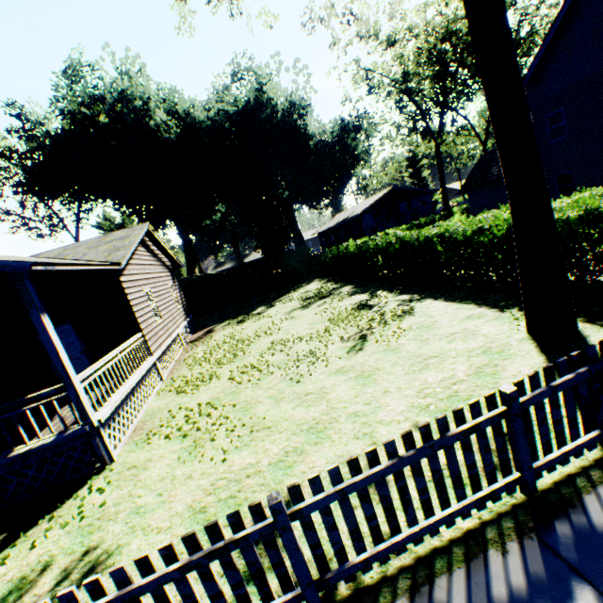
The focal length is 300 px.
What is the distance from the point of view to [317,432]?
5.48 metres

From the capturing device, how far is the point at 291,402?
686 cm

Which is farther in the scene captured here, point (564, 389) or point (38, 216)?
point (38, 216)

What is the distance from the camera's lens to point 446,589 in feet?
8.61

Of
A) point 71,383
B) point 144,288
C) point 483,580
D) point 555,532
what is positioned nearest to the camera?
point 483,580

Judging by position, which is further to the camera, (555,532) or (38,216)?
(38,216)

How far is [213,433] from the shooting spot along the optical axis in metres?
6.61

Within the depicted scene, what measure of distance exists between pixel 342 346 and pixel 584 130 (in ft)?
62.4

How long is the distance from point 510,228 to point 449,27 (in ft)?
107

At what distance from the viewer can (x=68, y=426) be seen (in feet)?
21.3

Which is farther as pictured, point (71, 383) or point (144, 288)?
point (144, 288)

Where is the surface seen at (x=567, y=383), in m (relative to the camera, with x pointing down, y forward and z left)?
(0.88, 3.21, -2.83)

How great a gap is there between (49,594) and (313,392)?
5.01 metres

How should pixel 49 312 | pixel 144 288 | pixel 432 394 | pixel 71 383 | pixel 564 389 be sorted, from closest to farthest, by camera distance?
pixel 564 389, pixel 432 394, pixel 71 383, pixel 49 312, pixel 144 288

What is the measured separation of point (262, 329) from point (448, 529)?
12.2 m

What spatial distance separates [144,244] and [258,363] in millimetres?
10042

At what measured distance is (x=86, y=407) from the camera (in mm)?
6438

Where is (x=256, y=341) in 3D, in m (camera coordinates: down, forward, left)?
(1.72, 12.94, 1.92)

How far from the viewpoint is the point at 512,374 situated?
536 cm

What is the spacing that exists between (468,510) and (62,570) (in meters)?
5.49

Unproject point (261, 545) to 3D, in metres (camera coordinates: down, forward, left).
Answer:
(2.98, 3.68, 0.49)

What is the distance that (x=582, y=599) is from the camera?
7.55ft

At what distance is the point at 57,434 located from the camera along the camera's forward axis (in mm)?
6414
